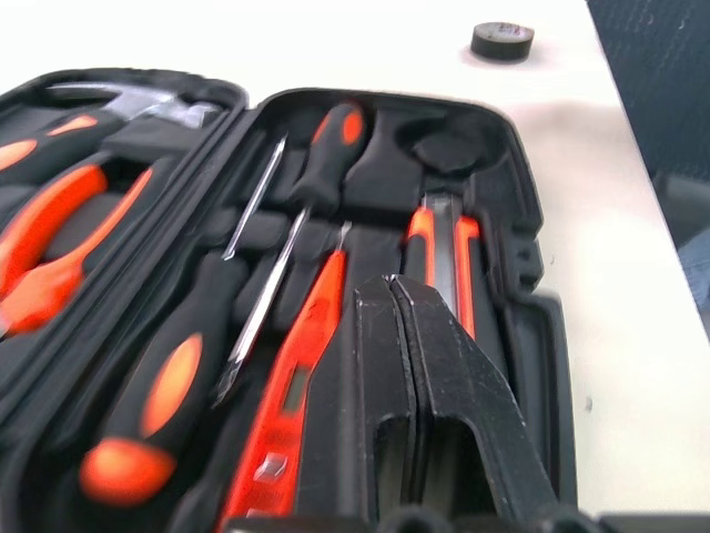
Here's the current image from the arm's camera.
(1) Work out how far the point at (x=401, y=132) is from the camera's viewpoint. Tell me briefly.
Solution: I'd say 23.5 cm.
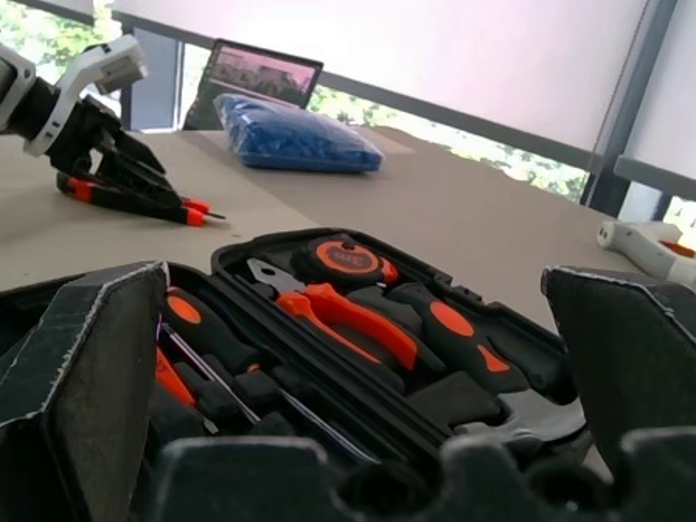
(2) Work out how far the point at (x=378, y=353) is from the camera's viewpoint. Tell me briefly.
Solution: I'd say 33.4 cm.
